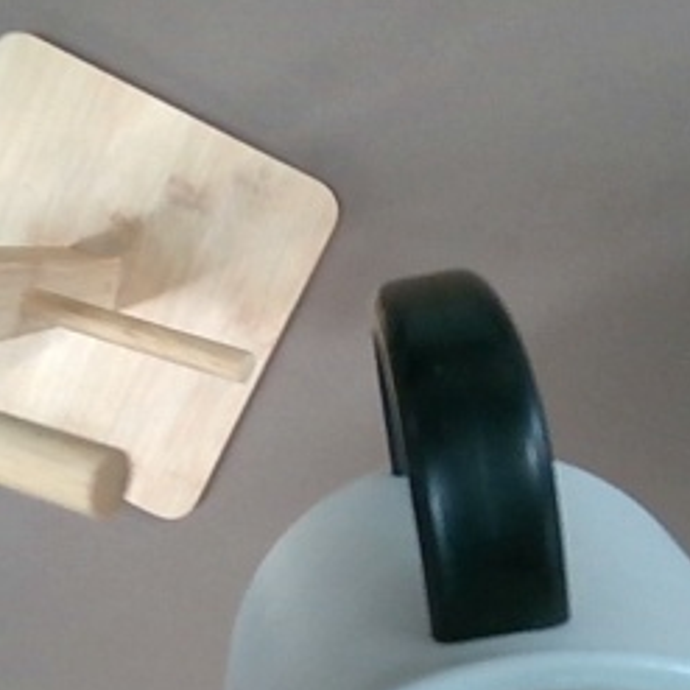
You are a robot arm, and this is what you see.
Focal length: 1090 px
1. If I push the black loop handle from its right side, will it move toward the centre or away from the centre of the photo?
Toward the centre
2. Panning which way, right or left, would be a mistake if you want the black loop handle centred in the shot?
Left
